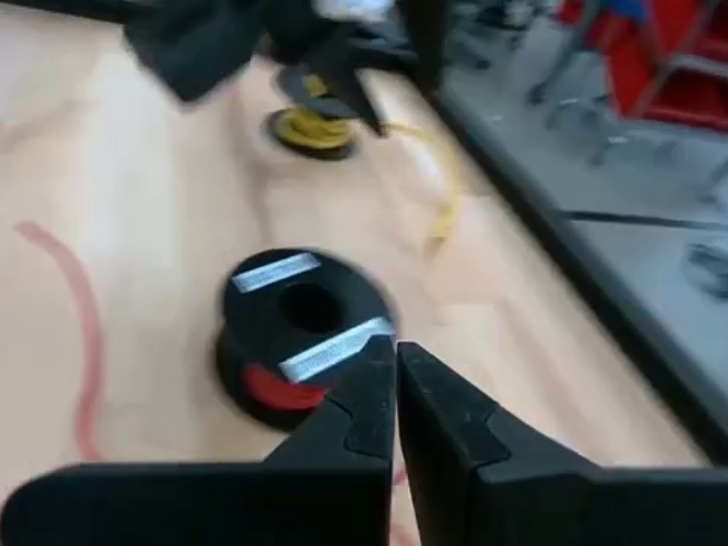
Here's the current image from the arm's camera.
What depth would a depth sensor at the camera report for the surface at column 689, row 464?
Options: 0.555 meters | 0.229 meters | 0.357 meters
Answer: 0.229 meters
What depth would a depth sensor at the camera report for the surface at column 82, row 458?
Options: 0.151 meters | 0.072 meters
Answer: 0.151 meters
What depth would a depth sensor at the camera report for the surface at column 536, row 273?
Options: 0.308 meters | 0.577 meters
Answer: 0.308 meters
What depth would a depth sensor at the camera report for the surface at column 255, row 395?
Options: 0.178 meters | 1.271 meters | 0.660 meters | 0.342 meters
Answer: 0.178 meters
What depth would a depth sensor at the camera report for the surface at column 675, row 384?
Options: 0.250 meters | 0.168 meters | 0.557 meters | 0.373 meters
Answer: 0.250 meters
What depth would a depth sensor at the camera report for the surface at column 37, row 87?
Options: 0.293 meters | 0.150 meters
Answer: 0.293 meters
